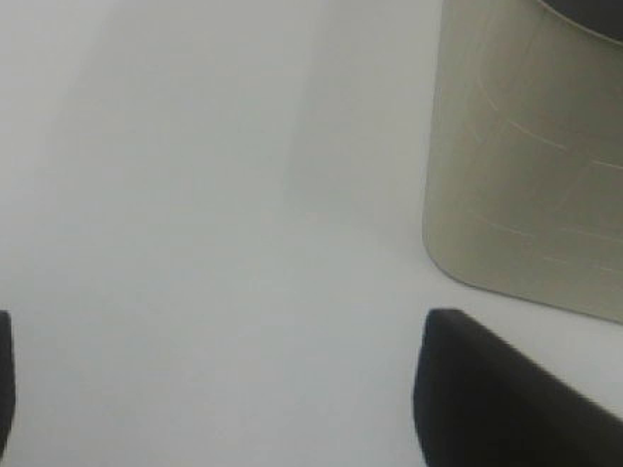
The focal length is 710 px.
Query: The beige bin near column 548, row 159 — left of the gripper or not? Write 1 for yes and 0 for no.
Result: 0
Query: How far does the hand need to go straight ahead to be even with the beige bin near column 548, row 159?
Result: Around 19.9 cm
